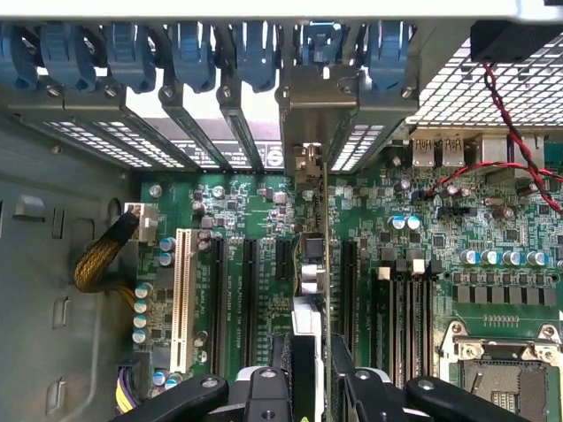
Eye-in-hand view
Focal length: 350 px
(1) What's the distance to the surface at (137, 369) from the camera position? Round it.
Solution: Estimated at 20 cm.
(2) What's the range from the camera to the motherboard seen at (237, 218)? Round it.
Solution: It's roughly 23 cm from the lens.
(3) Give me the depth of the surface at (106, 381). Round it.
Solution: I'd say 20 cm.
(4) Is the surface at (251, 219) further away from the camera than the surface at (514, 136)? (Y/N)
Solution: Y
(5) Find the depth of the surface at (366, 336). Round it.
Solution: I'd say 22 cm.
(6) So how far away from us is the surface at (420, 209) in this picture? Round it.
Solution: Estimated at 22 cm.
